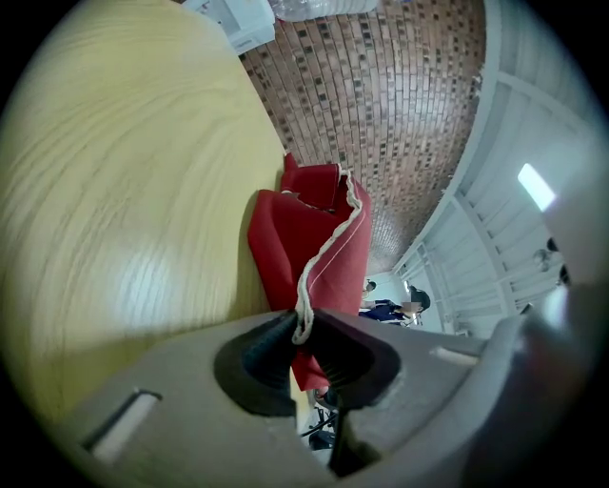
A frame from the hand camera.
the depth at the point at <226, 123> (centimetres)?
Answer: Around 12.9 cm.
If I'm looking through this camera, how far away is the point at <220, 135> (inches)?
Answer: Approximately 4.6 in.
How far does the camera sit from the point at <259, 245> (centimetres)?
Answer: Its depth is about 13.5 cm.
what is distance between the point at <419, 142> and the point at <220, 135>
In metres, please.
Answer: About 1.559 m, straight-line.
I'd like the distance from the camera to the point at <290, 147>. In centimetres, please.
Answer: I'd estimate 98.1 cm.
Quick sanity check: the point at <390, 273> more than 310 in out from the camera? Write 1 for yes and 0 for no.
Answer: 0
